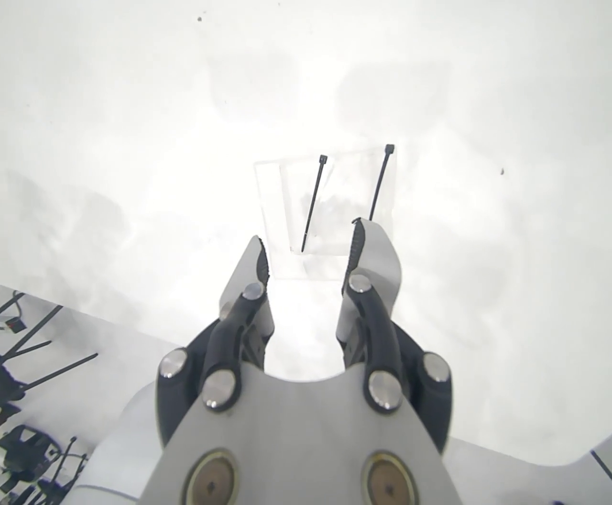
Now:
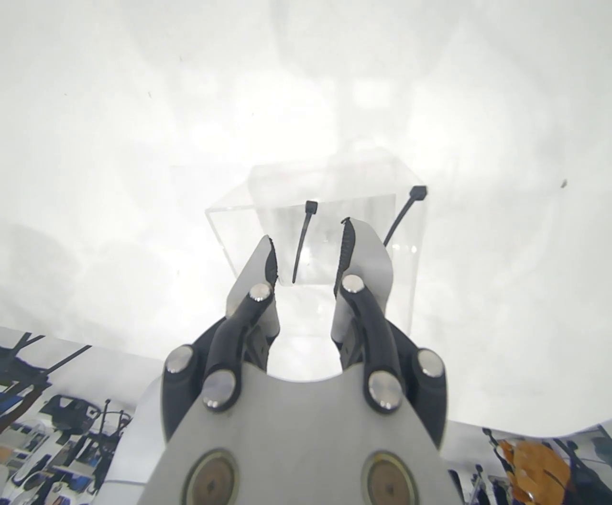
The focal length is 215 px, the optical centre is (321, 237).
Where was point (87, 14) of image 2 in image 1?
[206, 53]
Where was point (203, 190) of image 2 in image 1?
[248, 168]
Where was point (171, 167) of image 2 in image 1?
[230, 150]
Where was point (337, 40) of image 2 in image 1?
[348, 75]
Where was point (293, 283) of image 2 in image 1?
[302, 252]
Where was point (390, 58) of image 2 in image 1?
[378, 86]
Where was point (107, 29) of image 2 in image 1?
[215, 63]
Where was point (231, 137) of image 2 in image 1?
[275, 130]
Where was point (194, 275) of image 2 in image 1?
[222, 244]
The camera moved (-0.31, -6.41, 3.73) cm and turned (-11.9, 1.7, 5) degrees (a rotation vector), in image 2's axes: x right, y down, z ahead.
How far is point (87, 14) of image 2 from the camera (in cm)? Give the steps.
Same point in image 1: (206, 53)
Lens distortion: too large to triangulate
Estimated depth ≈ 9.1 cm
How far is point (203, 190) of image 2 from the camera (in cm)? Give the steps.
Same point in image 1: (248, 168)
Lens distortion: small
With the camera's turn undone = (248, 168) rotated by (11.9, -1.7, -5) degrees = (225, 121)
Parallax in y = 121 − 190 = -69 px
Pixels from centre = 121 − 237 = -116 px
Depth = (focal length × move down − pixels from centre × move ahead) / parallax = (215 × (-6.41) − (-116) × 3.73) / (-69) = (-1378.15 − (-432.68)) / (-69) = -945.47 / (-69) = 13.7 cm
